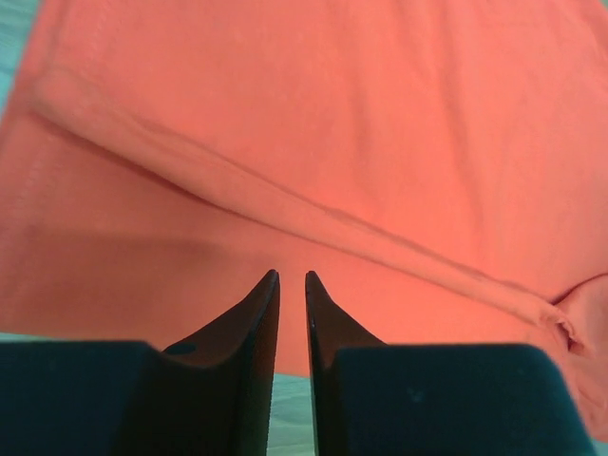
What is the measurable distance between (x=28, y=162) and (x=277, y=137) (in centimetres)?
10.5

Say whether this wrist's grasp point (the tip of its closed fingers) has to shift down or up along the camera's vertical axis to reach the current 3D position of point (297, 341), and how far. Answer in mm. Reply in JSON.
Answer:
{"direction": "down", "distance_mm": 44}

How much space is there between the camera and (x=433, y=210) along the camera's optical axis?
0.816 ft

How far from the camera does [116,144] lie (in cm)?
15.3

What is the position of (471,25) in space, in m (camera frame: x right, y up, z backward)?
(0.107, 0.134, -0.237)

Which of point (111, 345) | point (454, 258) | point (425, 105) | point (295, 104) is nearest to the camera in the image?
point (111, 345)

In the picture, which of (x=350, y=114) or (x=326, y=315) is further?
(x=350, y=114)

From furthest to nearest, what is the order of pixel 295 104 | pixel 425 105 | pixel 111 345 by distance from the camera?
pixel 425 105 > pixel 295 104 > pixel 111 345

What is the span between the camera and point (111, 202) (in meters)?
0.156

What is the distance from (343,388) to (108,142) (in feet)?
0.504

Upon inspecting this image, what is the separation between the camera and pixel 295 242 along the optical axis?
202 millimetres

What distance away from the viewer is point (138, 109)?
15.5 cm

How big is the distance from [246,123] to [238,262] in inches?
2.68

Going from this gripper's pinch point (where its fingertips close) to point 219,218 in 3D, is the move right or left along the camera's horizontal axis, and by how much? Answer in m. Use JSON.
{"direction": "left", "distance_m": 0.035}

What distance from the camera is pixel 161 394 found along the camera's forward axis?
4.0cm

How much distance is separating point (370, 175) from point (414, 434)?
19.7 cm

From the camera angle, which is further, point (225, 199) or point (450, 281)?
point (450, 281)

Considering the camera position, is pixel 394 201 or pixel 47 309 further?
pixel 394 201

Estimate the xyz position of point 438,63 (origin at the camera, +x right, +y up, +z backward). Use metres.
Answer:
(0.082, 0.105, -0.229)

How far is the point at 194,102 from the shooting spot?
16.5 centimetres

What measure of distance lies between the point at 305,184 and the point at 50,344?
0.169 meters

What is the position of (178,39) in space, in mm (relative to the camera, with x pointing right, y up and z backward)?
(-55, 82, -157)

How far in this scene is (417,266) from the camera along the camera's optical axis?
25.0 cm

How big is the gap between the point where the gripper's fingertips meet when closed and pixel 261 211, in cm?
5.2

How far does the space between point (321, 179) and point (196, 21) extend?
9.4 cm

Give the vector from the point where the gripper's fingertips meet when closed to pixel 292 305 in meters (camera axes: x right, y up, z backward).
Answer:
(-0.002, -0.022, -0.059)

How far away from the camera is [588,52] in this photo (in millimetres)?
307
